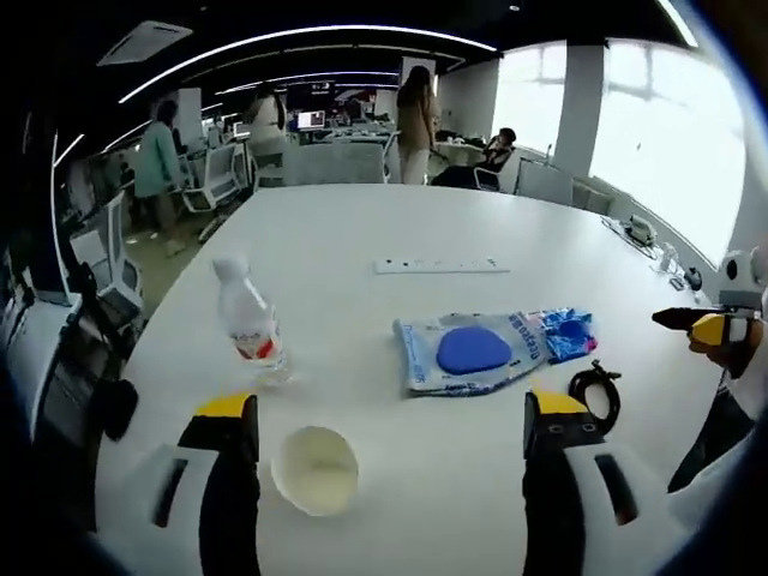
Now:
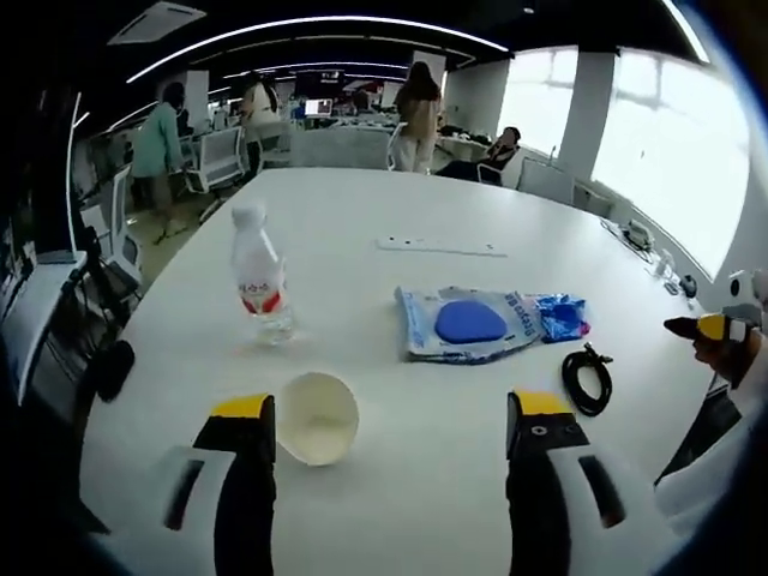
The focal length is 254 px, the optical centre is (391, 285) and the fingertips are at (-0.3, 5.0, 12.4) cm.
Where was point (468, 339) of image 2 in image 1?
[472, 368]
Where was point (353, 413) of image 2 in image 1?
[353, 466]
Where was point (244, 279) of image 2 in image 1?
[234, 328]
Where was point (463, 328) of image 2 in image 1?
[466, 357]
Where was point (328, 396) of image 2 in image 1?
[327, 450]
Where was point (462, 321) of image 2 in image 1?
[465, 349]
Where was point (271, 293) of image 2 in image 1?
[264, 341]
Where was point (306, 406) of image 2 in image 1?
[306, 459]
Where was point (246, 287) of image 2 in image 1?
[238, 336]
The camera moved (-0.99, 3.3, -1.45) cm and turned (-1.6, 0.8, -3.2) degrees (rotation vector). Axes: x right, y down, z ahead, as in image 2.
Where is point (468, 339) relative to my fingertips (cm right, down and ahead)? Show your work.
Same point in image 1: (472, 368)
Lens distortion: too large to triangulate
Depth by eye ≈ 32.2 cm
Right of the camera ≈ 10.3 cm
Down from the camera ≈ 7.2 cm
Offset = (right, down, depth) - fingertips = (10.3, 7.2, 32.2) - (-0.3, 5.0, 12.4) = (10.6, 2.2, 19.8) cm
Between the fingers? no
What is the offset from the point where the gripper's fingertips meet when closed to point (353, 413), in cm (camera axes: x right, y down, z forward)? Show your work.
Same point in image 1: (353, 466)
Lens distortion: too large to triangulate
Depth by eye ≈ 18.1 cm
Right of the camera ≈ -3.0 cm
Down from the camera ≈ 10.2 cm
Offset = (right, down, depth) - fingertips = (-3.0, 10.2, 18.1) - (-0.3, 5.0, 12.4) = (-2.7, 5.2, 5.7) cm
Between the fingers? no
